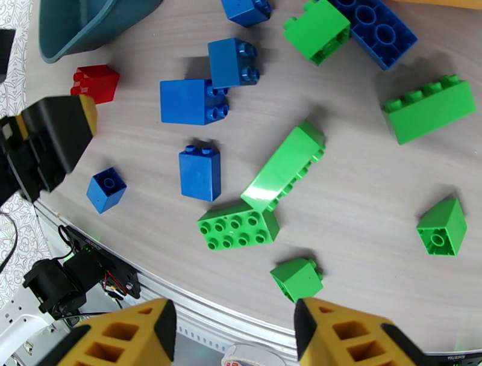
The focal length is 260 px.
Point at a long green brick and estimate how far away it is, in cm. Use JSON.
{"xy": [237, 226], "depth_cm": 19.8}
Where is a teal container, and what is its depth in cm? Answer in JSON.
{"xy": [72, 26], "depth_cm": 19.6}
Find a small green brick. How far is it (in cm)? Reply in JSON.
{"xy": [320, 31], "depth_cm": 10.1}
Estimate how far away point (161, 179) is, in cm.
24.2
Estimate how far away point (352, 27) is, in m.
0.115
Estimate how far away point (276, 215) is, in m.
0.204
